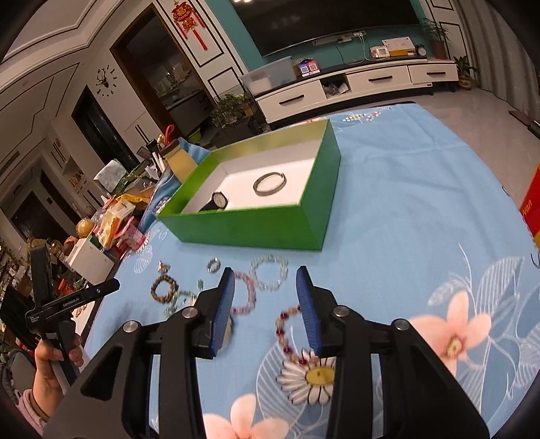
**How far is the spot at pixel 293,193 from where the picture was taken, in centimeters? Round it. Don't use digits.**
Thirty-two centimetres.

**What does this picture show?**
A tilted view of a room where black gripper fingers reach over a table with a blue floral tablecloth, holding several bracelets and an open green box with a white interior.

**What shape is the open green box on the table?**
Rectangular

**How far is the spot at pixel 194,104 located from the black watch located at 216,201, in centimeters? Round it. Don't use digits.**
Three hundred sixty-nine centimetres.

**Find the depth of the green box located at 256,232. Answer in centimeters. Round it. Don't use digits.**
Twenty-five centimetres.

